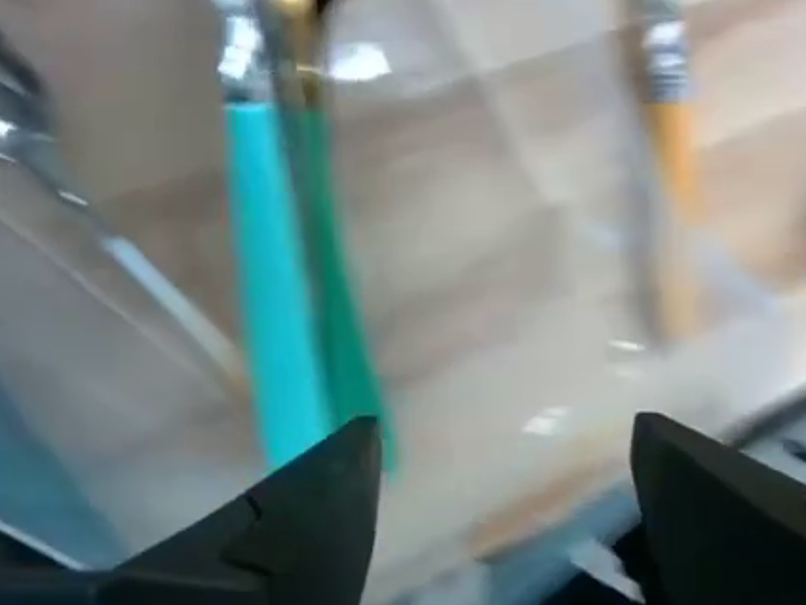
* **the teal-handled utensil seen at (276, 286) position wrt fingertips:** Left by 6 cm / up by 1 cm / forward by 5 cm
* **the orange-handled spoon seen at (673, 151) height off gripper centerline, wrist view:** Up by 4 cm
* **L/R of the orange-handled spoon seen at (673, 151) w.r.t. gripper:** Right
